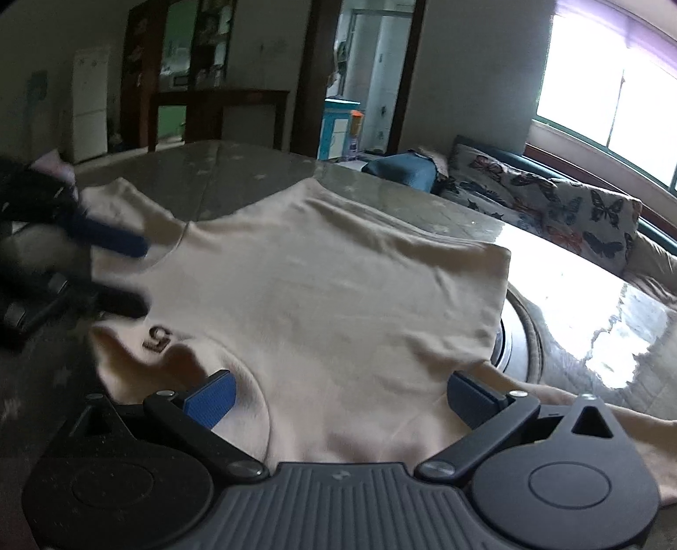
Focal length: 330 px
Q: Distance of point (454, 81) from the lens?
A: Roughly 165 cm from the viewpoint.
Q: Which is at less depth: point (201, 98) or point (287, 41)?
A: Pretty sure it's point (201, 98).
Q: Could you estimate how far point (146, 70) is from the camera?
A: I'd estimate 293 cm.
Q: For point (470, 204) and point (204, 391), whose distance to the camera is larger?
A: That would be point (470, 204).
